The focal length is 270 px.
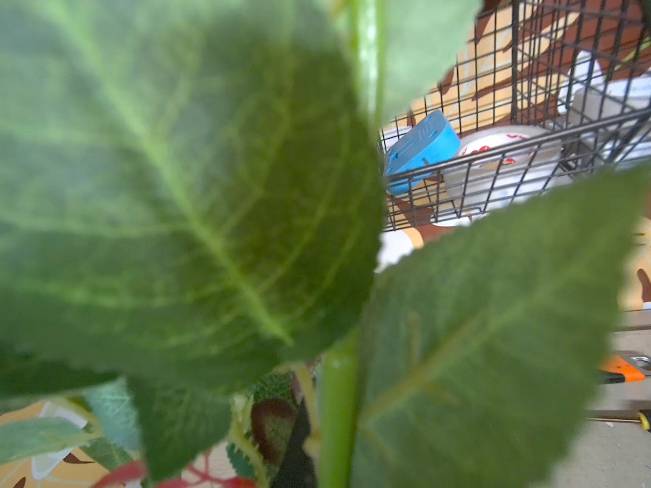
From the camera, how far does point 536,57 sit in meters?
0.227

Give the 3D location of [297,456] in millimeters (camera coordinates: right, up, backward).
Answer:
(-6, -46, -63)

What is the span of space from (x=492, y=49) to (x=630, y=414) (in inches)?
14.10

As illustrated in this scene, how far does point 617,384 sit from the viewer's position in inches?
11.71

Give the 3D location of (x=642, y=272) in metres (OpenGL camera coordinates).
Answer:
(0.386, -0.033, -0.337)

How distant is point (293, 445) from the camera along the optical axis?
0.218ft

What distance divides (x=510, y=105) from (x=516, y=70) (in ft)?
0.093

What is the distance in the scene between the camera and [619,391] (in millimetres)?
294

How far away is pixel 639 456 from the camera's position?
25.8 cm

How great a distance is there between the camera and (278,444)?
99mm

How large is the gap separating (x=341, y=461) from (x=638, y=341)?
1.489 feet

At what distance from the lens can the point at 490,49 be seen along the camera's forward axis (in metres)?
0.233

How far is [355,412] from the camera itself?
6.1cm

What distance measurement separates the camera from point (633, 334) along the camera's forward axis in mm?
333

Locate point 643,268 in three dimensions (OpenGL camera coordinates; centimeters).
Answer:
(38.2, -2.7, -33.3)
